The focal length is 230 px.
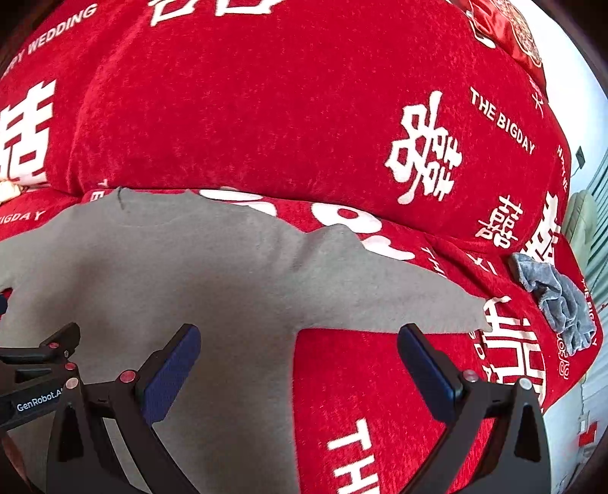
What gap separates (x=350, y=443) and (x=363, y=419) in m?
0.026

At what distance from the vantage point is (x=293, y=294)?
240 millimetres

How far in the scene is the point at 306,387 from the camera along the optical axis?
0.600ft

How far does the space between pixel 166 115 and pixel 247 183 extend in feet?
0.550

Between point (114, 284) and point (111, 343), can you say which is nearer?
point (111, 343)

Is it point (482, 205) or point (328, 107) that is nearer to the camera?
point (328, 107)

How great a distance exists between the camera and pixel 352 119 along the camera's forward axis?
0.279m

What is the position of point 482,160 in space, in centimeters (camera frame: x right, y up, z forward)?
(37.7, 20.3, 33.5)

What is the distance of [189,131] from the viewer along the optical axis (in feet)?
0.867

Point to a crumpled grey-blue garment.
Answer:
(554,300)

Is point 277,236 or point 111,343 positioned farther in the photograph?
point 277,236

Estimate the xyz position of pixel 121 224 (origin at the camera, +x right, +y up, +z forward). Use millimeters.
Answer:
(-247, 48, 255)

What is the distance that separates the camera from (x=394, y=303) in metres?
0.267

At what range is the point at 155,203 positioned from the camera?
0.982 ft

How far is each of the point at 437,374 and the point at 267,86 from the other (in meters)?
0.332

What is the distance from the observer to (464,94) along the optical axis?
0.247m

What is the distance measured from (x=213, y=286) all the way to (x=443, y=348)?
0.286 meters

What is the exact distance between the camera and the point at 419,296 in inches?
11.38
